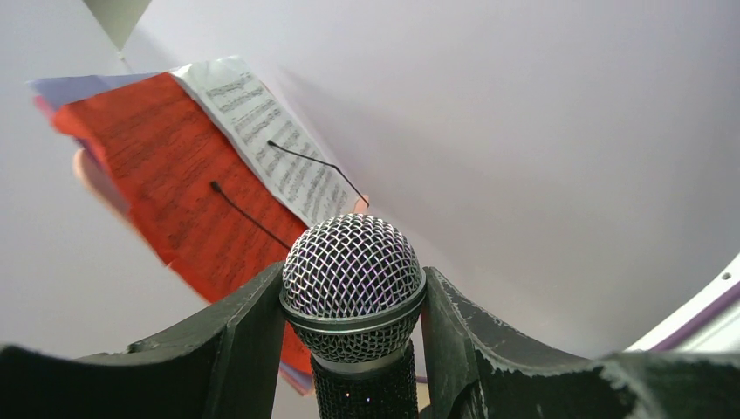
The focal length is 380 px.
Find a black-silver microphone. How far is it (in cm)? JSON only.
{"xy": [352, 274], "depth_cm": 12.1}
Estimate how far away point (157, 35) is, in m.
0.662
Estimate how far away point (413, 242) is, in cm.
70.1
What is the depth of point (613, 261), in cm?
57.3
